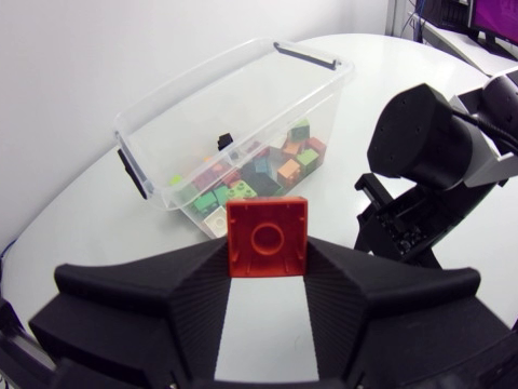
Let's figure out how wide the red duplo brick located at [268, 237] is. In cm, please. 3.2 centimetres
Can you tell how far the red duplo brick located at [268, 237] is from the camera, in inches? 3.8 inches
